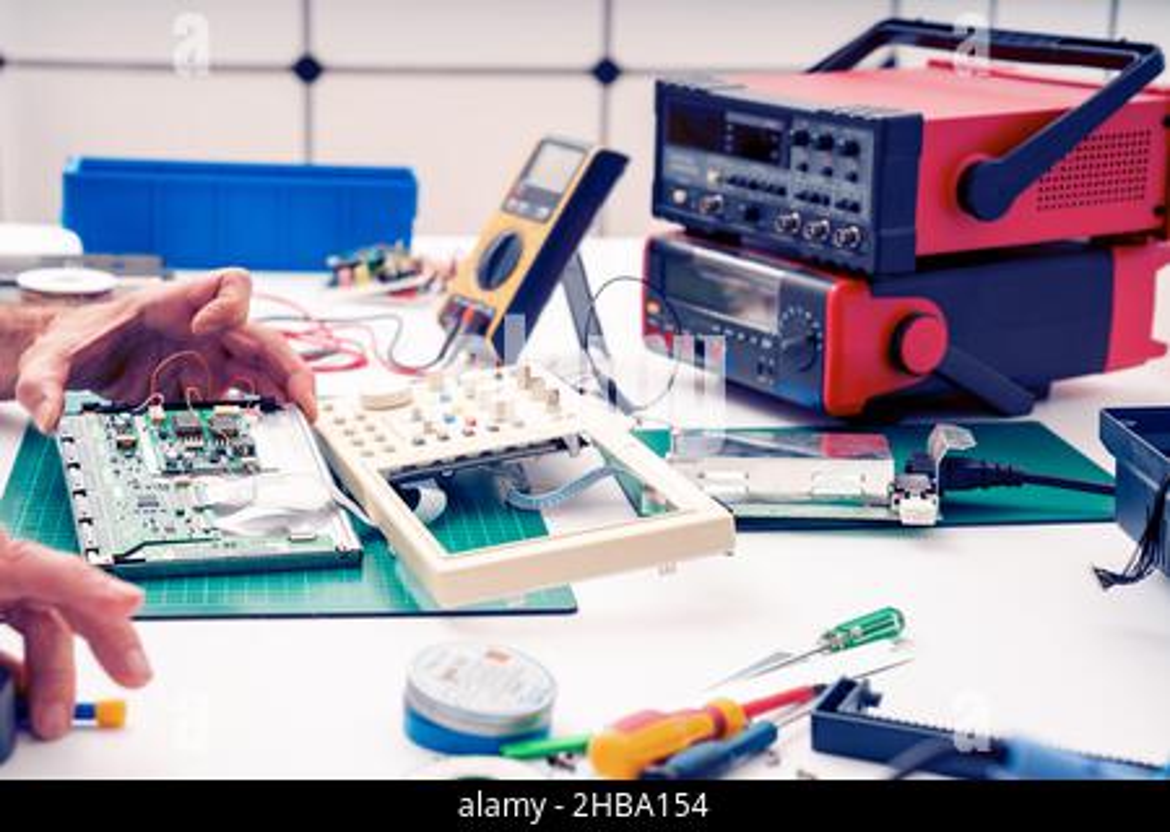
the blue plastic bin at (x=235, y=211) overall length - 0.3 meters
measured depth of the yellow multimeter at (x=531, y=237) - 2.2 meters
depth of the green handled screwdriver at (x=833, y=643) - 1.7 meters
